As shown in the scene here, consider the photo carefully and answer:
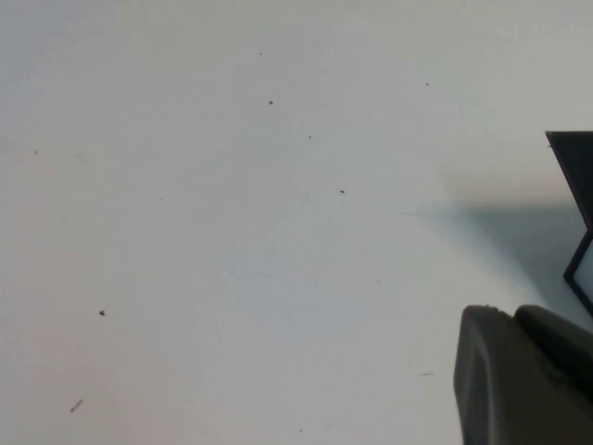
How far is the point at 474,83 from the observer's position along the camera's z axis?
49.7 cm

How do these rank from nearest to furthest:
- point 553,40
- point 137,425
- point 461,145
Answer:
point 137,425
point 461,145
point 553,40

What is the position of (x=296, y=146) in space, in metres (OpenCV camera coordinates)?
(0.003, -0.064, 0.424)

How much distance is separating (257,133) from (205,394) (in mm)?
224

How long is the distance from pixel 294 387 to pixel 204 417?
0.045m

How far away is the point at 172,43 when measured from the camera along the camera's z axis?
0.537 m

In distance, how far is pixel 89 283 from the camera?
1.061 feet

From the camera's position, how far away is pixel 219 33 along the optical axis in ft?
1.815

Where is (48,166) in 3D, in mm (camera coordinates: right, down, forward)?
(-173, -45, 399)

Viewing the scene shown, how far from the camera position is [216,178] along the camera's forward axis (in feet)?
1.294

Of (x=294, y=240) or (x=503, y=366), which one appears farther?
(x=294, y=240)

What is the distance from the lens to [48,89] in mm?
471

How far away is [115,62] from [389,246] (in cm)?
31.4

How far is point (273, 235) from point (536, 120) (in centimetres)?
24.8

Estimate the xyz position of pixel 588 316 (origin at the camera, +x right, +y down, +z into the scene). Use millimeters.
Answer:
(165, 48, 314)

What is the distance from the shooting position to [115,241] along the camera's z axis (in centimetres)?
34.8

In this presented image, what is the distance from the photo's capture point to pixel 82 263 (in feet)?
1.096

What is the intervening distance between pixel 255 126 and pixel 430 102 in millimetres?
150

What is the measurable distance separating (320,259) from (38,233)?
0.176m

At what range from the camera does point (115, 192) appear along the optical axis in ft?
1.252

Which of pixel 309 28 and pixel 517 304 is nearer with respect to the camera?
pixel 517 304

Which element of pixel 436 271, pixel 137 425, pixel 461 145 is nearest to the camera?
pixel 137 425
